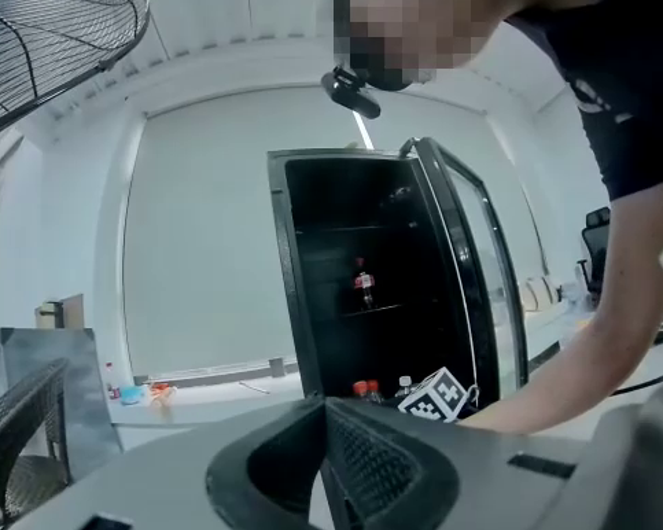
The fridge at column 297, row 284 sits 362 millimetres from the camera.
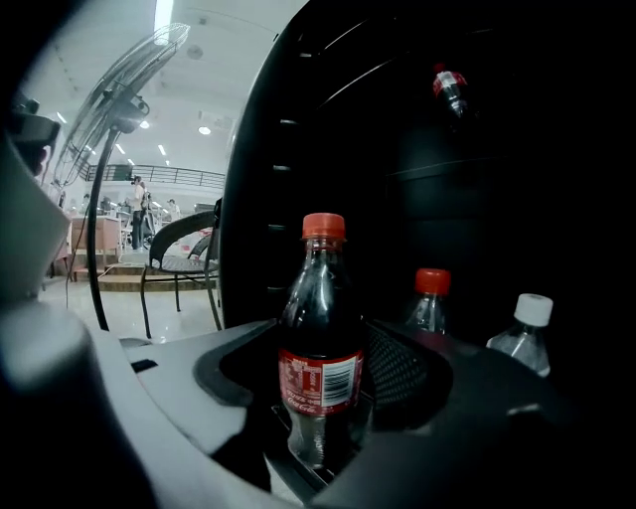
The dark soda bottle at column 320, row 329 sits 74 millimetres from the camera.
